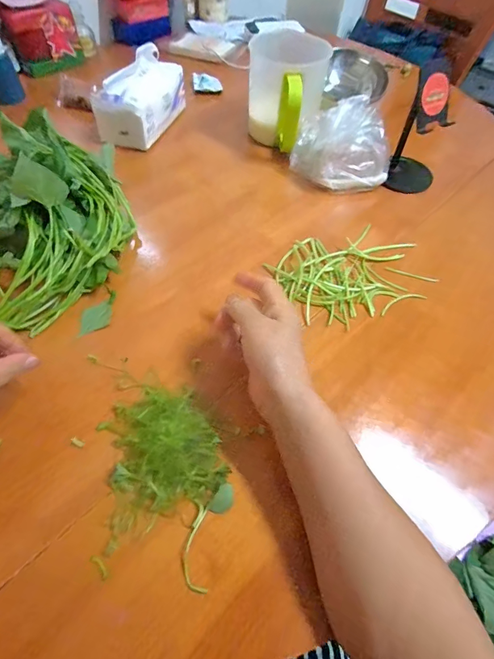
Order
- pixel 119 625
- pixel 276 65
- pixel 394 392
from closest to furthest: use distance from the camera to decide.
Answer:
pixel 119 625 → pixel 394 392 → pixel 276 65

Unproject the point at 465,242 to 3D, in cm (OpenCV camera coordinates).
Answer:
(29.5, -11.7, 49.0)

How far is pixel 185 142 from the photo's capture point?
645mm

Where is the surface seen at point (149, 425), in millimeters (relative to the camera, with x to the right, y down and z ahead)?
(-91, 89, 338)

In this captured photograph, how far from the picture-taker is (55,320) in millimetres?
413

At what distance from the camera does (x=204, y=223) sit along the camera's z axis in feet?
1.664

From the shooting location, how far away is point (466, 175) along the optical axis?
59.2 centimetres

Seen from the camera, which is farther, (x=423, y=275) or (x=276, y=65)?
(x=276, y=65)

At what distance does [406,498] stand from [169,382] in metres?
0.241

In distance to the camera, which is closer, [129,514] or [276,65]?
[129,514]

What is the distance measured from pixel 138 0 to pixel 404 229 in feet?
2.942

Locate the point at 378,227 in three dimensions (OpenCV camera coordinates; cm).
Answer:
(18.9, -14.6, 52.1)

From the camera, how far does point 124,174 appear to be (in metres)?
0.549

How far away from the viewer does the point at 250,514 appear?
1.003ft

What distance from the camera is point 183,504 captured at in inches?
12.13

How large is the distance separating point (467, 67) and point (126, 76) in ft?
3.382

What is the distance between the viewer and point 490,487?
1.053 ft

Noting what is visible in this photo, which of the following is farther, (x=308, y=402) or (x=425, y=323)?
(x=425, y=323)

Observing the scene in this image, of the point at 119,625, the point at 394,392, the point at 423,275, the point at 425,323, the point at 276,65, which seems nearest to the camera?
the point at 119,625

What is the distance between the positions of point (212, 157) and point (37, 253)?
0.346 metres

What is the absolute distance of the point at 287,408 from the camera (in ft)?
0.932

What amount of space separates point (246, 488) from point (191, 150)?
1.814ft

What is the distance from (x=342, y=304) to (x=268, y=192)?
23.1 cm
